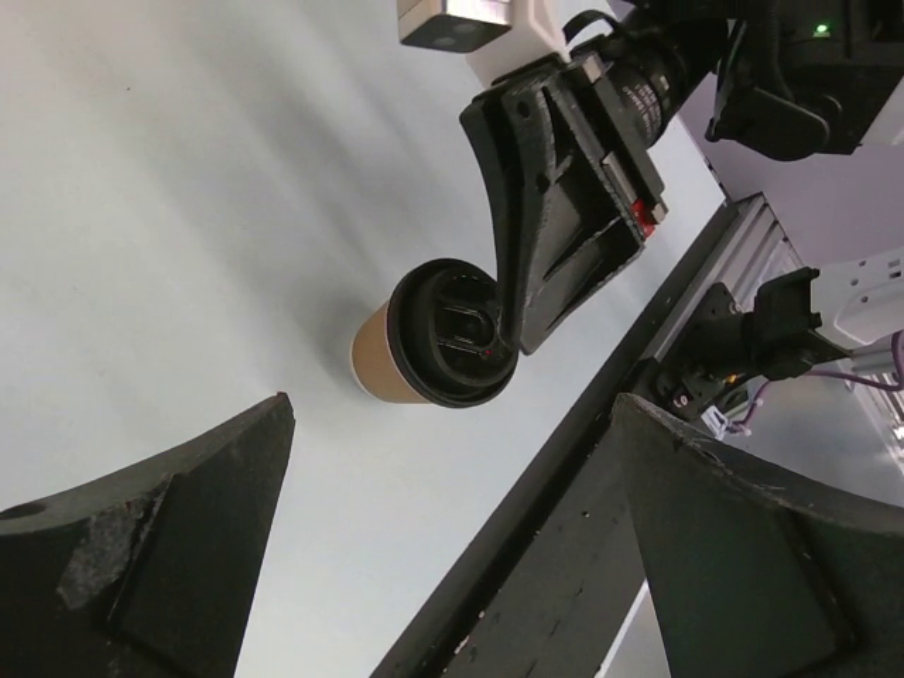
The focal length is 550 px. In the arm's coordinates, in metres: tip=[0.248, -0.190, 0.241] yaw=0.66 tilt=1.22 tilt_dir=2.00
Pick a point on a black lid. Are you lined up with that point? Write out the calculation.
Black lid: at (447, 346)
Spot straight below the gripper: (257, 461)
Offset right in the image ≈ 0.073 m
Offset up in the image ≈ 0.058 m
Image right, in the arm's axes = (cos(yaw), sin(yaw)) = (cos(0.66), sin(0.66)) = (0.790, 0.613)
Image up, in the arm's axes = (-sin(yaw), cos(yaw)) = (-0.613, 0.790)
Move = offset right × image right + offset up × image up = 0.073 × (0.790, 0.613) + 0.058 × (-0.613, 0.790) = (0.022, 0.091) m
Target = tip + move = (0.248, -0.190) + (0.022, 0.091) = (0.270, -0.099) m
Length of the move = √(0.022² + 0.091²) = 0.094 m
Lined up (within 0.02 m)? 0.094 ≥ 0.02, so no
